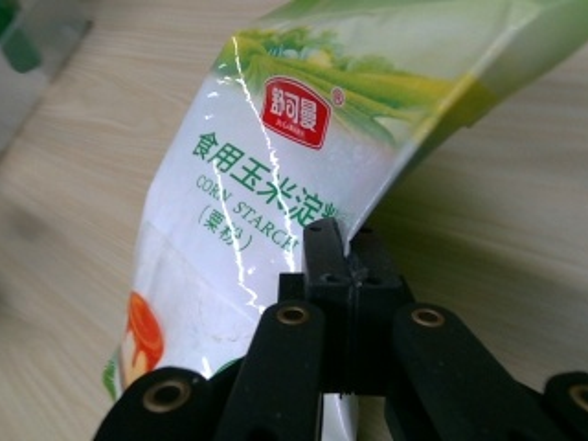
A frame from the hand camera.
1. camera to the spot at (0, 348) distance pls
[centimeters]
26.0 centimeters
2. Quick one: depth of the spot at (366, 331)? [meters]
0.076 meters
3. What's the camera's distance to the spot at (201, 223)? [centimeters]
16.4 centimeters
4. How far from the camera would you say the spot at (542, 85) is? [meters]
0.165 meters
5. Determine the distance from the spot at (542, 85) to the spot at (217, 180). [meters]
0.141 meters
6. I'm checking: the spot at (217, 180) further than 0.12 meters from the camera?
yes
